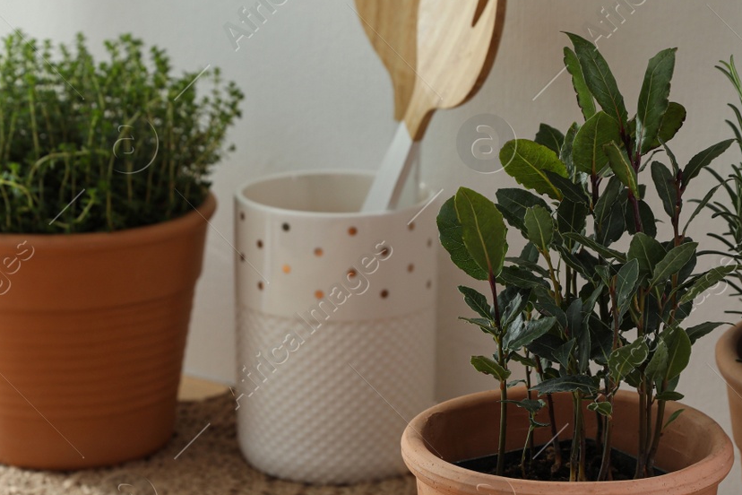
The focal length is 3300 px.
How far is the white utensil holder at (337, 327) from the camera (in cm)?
169.6
